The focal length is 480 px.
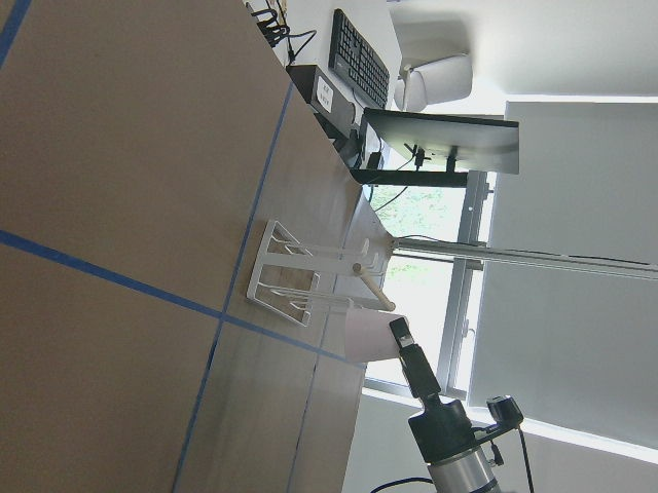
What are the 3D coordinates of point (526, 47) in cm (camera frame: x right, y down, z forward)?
(95.8, -97.9, 231.7)

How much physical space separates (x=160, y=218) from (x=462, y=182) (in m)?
0.846

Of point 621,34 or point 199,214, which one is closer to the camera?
point 199,214

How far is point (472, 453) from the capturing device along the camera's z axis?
24.26 inches

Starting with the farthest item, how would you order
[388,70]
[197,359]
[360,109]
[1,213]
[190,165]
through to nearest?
[388,70] > [360,109] > [197,359] > [190,165] > [1,213]

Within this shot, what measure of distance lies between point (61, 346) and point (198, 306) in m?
0.202

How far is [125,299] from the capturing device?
512 mm

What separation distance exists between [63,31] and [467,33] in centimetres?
225.9

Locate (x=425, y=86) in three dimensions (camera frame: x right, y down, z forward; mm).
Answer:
(508, -865, 2543)

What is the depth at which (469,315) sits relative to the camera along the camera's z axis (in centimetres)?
272.5

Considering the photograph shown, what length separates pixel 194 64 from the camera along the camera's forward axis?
56.6 cm

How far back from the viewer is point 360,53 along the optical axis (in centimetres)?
129.0

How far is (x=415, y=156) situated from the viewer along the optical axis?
4.193 ft

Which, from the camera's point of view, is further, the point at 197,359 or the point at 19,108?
the point at 197,359

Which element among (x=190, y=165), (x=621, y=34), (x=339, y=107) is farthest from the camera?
(x=621, y=34)

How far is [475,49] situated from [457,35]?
13.8cm

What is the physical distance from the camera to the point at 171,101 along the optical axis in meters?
0.538

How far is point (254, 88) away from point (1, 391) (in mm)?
486

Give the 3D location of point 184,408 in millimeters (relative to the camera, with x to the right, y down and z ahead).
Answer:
(-190, 209, 627)

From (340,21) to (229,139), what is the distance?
65.9 centimetres

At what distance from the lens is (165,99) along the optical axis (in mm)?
530

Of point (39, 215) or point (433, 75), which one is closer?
point (39, 215)

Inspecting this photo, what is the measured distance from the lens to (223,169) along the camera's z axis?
645mm
